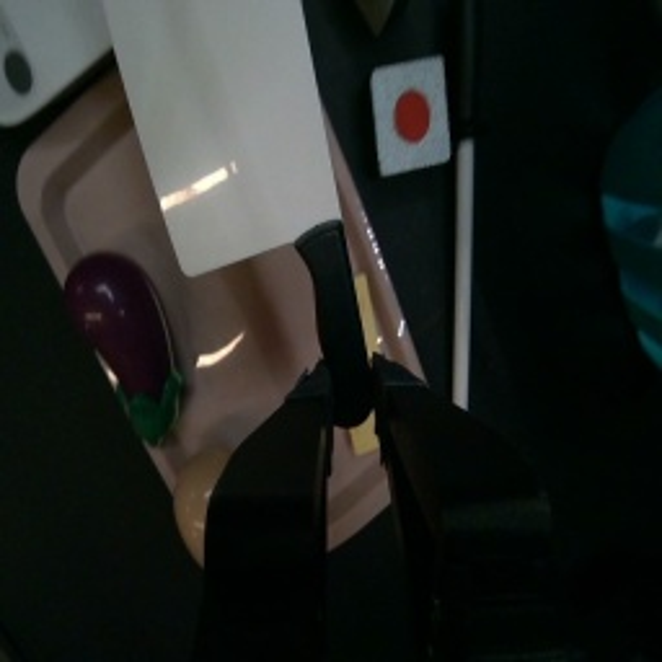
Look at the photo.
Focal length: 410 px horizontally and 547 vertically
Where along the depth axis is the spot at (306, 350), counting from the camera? 25.2 centimeters
